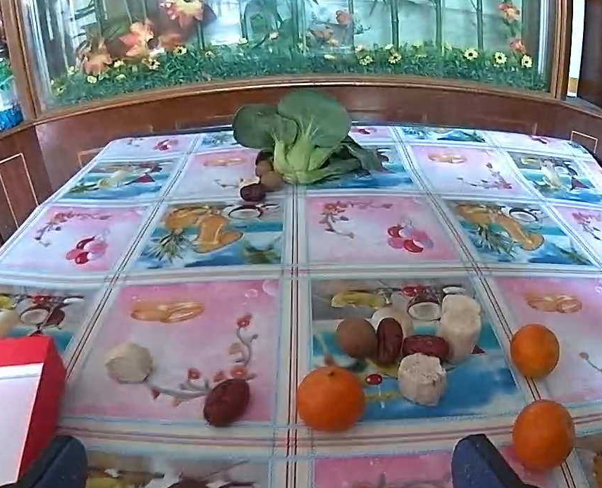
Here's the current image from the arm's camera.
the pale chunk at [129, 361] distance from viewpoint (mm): 217
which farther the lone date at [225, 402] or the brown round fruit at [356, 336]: brown round fruit
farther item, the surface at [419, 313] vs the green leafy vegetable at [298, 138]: green leafy vegetable at [298, 138]
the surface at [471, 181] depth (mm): 476
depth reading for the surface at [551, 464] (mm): 157
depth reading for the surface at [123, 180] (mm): 492
